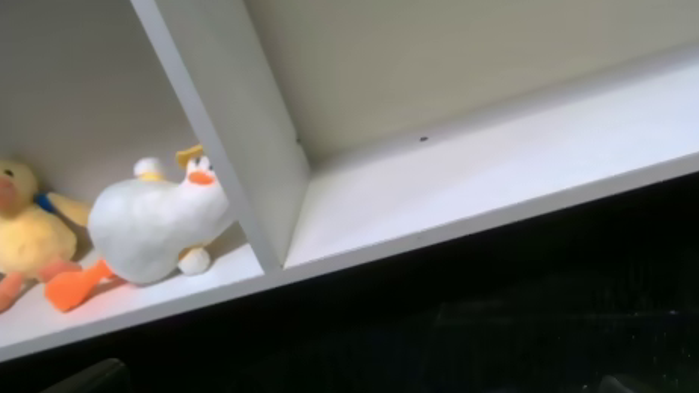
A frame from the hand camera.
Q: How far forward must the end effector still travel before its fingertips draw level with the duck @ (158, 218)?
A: about 19.4 cm
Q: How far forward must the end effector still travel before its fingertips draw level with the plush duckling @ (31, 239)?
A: about 24.9 cm
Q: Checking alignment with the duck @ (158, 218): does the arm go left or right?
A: left
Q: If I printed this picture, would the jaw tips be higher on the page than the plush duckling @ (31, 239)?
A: no
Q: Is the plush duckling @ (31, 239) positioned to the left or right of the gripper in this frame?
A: left
